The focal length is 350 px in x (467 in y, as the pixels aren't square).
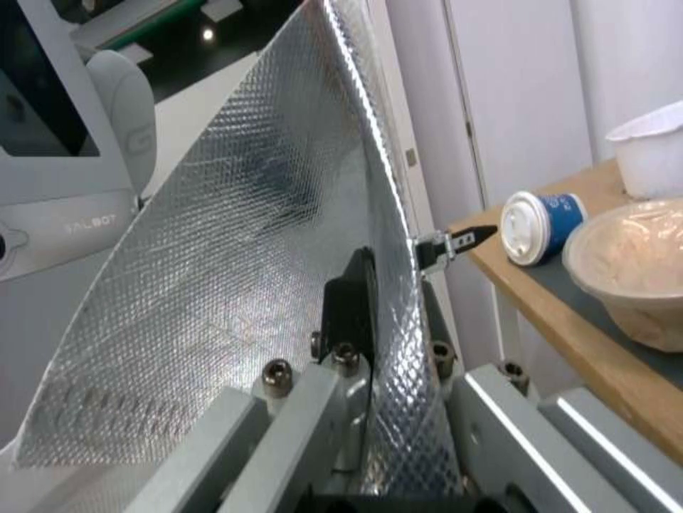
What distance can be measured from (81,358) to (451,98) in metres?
1.162

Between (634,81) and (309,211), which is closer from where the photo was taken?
(309,211)

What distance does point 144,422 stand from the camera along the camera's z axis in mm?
160

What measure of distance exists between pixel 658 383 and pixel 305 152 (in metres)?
0.310

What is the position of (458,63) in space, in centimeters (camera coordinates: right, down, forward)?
(36.0, -46.1, 108.3)

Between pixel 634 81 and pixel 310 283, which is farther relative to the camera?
pixel 634 81

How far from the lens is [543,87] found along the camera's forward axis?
3.690 feet

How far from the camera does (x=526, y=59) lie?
1104 mm

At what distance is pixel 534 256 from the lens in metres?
0.508

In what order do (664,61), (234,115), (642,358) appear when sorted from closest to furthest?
(234,115) → (642,358) → (664,61)

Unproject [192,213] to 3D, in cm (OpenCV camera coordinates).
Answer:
(-7.1, -1.6, 16.1)

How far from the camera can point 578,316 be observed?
0.380 meters

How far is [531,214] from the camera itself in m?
0.508

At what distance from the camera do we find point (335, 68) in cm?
14.2

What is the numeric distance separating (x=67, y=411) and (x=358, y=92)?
0.160 metres

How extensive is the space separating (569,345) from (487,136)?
2.959ft

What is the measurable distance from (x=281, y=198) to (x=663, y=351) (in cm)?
34.2

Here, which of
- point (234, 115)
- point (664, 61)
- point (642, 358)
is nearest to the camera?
point (234, 115)

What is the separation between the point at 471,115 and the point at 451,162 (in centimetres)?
13.1

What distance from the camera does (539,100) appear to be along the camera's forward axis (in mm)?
1132

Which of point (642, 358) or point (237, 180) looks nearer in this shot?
point (237, 180)

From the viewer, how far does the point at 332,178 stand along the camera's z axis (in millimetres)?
165

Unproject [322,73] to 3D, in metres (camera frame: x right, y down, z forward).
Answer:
(-0.009, -0.059, 0.148)
